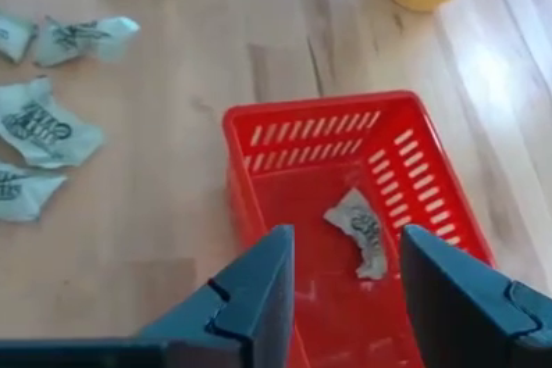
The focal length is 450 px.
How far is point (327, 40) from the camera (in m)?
0.318
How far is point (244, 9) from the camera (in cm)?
29.9
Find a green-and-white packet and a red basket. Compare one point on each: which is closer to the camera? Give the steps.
Green-and-white packet: at (56, 140), depth ≈ 21.2 cm
Red basket: at (314, 147), depth ≈ 24.8 cm
Comparison: 21.2 < 24.8
Closer to the camera: green-and-white packet
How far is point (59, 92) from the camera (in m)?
0.228
